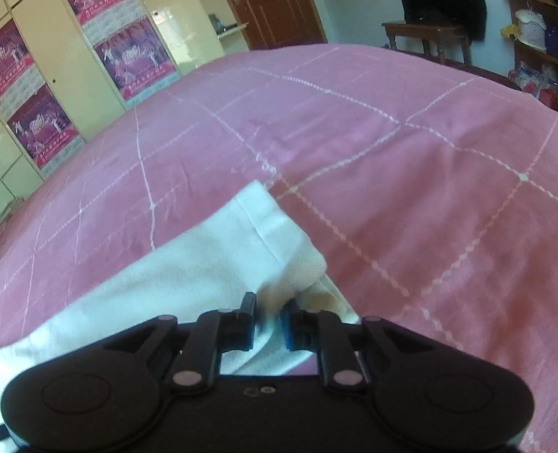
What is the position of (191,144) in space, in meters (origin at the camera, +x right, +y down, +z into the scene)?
(-0.131, -0.124, 0.382)

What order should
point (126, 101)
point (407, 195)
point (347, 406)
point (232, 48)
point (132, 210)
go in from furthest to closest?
point (232, 48) → point (126, 101) → point (132, 210) → point (407, 195) → point (347, 406)

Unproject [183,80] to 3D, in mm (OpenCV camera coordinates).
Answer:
(-393, -614, 966)

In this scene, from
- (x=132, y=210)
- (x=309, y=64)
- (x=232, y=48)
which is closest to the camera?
(x=132, y=210)

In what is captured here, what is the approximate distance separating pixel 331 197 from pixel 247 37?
238.6cm

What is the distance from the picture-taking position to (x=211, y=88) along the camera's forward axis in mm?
585

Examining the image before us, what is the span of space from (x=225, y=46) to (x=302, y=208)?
2.112 metres

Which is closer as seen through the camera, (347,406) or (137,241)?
(347,406)

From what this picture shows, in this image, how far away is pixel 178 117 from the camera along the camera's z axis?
1.704ft

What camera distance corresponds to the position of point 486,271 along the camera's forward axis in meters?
0.125

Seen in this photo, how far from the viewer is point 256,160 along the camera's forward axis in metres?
0.282

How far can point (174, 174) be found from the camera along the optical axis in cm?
33.7

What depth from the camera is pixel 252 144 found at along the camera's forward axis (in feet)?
1.016

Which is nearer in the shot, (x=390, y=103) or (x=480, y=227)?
(x=480, y=227)

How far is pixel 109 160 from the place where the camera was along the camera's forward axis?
0.524 meters

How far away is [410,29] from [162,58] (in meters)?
1.505

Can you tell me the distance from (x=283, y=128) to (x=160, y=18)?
66.08 inches

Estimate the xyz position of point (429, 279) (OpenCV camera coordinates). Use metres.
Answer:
(0.087, 0.030, 0.137)

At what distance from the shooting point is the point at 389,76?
1.080 ft

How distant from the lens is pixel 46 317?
239 millimetres

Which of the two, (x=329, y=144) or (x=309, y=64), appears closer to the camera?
(x=329, y=144)

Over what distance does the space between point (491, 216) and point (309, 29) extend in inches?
109.22

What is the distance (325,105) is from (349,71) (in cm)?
12.4
